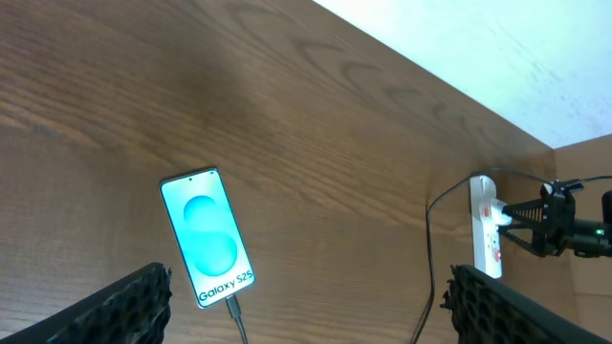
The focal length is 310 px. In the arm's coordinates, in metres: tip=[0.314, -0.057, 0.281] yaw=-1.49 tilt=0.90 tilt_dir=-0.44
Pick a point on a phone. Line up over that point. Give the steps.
Phone: at (208, 239)
Spot straight below the gripper: (162, 268)
Error right in the picture ~ 0.043 m
Error up in the picture ~ 0.033 m
Picture right, in the arm's axes = (cos(yaw), sin(yaw)) = (cos(-1.49), sin(-1.49)) = (0.081, -0.997)
Picture up, in the arm's axes = (-sin(yaw), cos(yaw)) = (0.997, 0.081)
Move = error right * picture right + error up * picture up = 0.043 * (0.081, -0.997) + 0.033 * (0.997, 0.081) = (0.036, -0.040) m
Target = tip + move = (0.314, -0.057) + (0.036, -0.040) = (0.350, -0.097) m
Distance to move = sqrt(0.036**2 + (-0.040)**2) = 0.054 m
Lined up already (within 0.02 m)? 0.054 >= 0.02, so no
